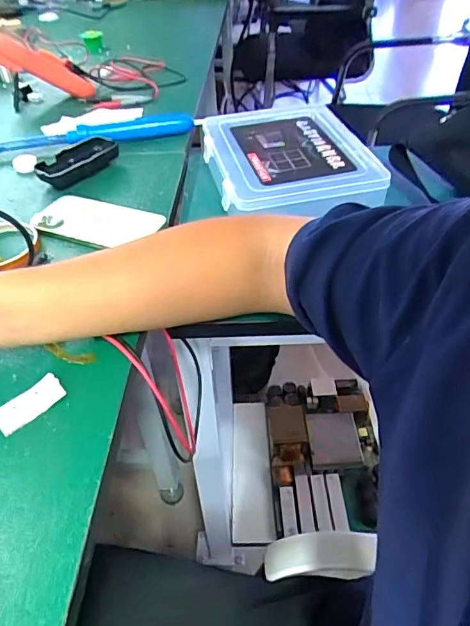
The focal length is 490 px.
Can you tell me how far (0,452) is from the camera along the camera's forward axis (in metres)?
0.35

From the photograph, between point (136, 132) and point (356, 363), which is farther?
point (136, 132)

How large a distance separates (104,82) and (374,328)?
31.21 inches

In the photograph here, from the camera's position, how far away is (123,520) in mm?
1083

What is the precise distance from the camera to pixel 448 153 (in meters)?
0.59

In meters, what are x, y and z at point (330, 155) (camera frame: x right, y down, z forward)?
(0.110, -0.182, 0.562)

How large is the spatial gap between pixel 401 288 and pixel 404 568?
16.8 cm

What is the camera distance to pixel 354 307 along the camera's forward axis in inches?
13.40

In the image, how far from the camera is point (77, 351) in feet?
1.35

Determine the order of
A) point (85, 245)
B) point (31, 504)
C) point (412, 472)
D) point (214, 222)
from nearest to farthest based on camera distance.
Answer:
1. point (412, 472)
2. point (31, 504)
3. point (214, 222)
4. point (85, 245)

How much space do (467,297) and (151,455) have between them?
887 mm

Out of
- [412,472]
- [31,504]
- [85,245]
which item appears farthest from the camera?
[85,245]

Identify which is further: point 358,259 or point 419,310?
point 358,259

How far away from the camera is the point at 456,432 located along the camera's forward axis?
26.2 centimetres

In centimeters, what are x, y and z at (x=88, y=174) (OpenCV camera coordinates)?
(-19.3, -18.2, 63.7)

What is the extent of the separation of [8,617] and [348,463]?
2.508 ft

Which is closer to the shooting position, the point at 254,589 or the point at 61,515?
the point at 61,515

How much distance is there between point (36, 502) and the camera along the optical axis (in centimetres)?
32.0

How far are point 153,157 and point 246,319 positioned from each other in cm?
34.0

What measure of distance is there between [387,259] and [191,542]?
0.99 m

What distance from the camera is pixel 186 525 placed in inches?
44.43

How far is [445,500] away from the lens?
0.26m

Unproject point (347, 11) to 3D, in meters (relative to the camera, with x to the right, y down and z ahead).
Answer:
(0.498, -1.337, 2.149)
